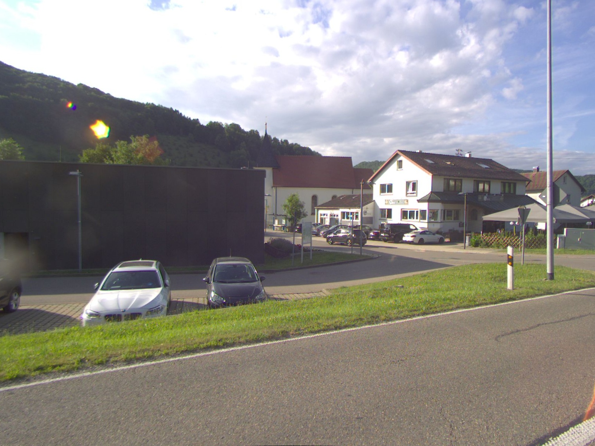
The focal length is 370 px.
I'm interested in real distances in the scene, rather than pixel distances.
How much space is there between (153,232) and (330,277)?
429 inches

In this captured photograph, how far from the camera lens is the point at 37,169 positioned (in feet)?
64.0

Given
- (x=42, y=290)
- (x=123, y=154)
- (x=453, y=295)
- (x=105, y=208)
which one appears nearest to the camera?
(x=453, y=295)

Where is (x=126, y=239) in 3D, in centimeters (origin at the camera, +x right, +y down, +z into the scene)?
(-974, 90, 2083)

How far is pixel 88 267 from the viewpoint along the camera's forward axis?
20.4 m

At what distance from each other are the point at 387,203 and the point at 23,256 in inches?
1455

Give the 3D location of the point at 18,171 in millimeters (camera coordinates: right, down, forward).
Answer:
(-14709, -2628, 19311)

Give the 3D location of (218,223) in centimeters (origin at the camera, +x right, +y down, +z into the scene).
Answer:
(-478, 1, 2219)

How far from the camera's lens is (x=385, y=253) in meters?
24.6

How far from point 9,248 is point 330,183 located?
5658 cm

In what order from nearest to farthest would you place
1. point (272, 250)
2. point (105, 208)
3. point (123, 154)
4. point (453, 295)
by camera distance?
point (453, 295) < point (105, 208) < point (272, 250) < point (123, 154)

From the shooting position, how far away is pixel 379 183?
47.8 m

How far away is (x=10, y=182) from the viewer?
19263mm

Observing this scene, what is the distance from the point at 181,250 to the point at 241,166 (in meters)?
6.24

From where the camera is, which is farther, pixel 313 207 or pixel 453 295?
pixel 313 207

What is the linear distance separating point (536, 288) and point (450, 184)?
37.2 m

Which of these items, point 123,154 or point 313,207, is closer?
point 123,154

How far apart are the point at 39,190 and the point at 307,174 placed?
184ft

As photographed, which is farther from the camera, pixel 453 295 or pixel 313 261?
pixel 313 261

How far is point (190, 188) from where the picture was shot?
21.6 m

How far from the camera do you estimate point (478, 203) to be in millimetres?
39976

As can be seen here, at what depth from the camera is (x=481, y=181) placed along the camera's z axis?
4340 cm

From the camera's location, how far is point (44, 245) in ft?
65.1
